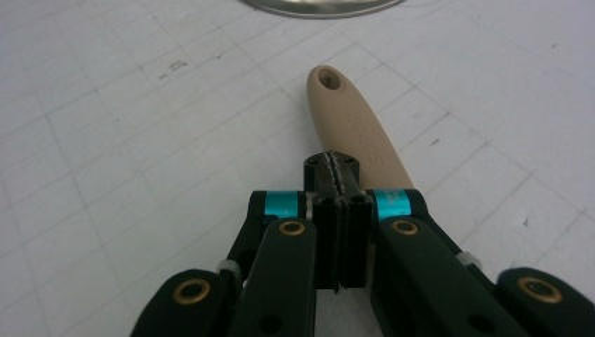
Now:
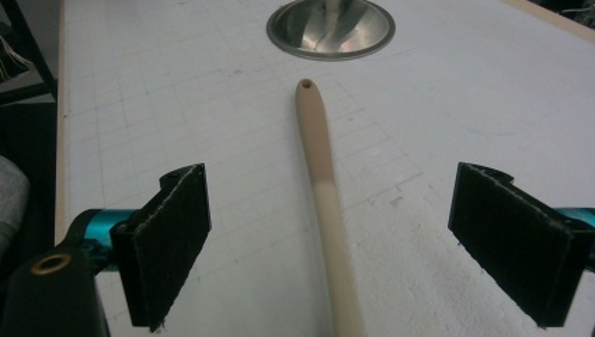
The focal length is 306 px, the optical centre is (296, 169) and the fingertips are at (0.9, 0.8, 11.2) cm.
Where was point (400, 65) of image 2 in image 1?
[477, 8]
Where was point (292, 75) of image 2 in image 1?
[286, 56]
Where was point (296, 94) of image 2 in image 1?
[311, 100]
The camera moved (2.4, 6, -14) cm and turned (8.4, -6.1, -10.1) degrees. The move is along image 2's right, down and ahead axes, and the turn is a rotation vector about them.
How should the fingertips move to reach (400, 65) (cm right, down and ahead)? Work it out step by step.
Same point in image 1: (477, 8)
Lens distortion: small
With the camera's turn undone = (477, 8) rotated by (-8.4, 6.1, 10.1) degrees = (534, 88)
Parallax in x = 534 − 400 = 134 px
Pixels from centre = 534 − 296 = 238 px
Depth = (focal length × move right − pixels from centre × move ahead) / parallax = (306 × 2.4 − 238 × (-14)) / 134 = (734.4 − (-3332)) / 134 = 4066.4 / 134 = 30.3 cm
Right of the camera = (x − centre x) × depth / focal length = (400 − 296) × 30.3 / 306 = 10.3 cm
Down from the camera = (y − centre y) × depth / focal length = (65 − 169) × 30.3 / 306 = -10.3 cm
Offset = (right, down, depth) − fingertips = (10.3, -10.3, 30.3) − (0.9, 0.8, 11.2) = (9.4, -11.1, 19.1) cm
Would closing now pinch that exact spot? no
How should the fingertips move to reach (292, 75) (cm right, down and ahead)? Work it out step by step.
Same point in image 1: (286, 56)
Lens distortion: small
With the camera's turn undone = (286, 56) rotated by (-8.4, 6.1, 10.1) degrees = (334, 107)
Parallax in x = 334 − 292 = 42 px
Pixels from centre = 334 − 296 = 38 px
Depth = (focal length × move right − pixels from centre × move ahead) / parallax = (306 × 2.4 − 38 × (-14)) / 42 = (734.4 − (-532)) / 42 = 1266.4 / 42 = 30.2 cm
Right of the camera = (x − centre x) × depth / focal length = (292 − 296) × 30.2 / 306 = -0.4 cm
Down from the camera = (y − centre y) × depth / focal length = (75 − 169) × 30.2 / 306 = -9.3 cm
Offset = (right, down, depth) − fingertips = (-0.4, -9.3, 30.2) − (0.9, 0.8, 11.2) = (-1.3, -10.1, 19.0) cm
Would closing now pinch that exact spot? no
